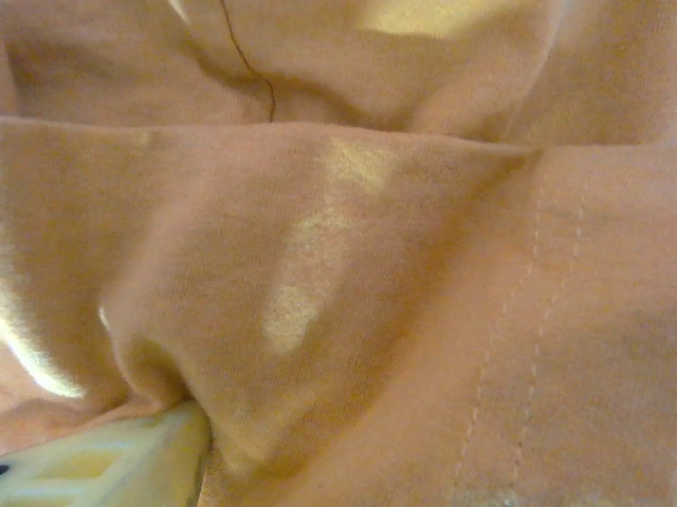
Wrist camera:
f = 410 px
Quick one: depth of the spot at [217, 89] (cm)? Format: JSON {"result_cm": 10.7}
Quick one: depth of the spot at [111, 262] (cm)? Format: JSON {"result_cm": 9.4}
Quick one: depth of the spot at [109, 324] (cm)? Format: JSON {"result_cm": 8.9}
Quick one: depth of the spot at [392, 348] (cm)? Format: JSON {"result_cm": 8.9}
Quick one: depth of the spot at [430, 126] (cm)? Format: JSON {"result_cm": 9.5}
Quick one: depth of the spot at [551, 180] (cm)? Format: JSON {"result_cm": 8.5}
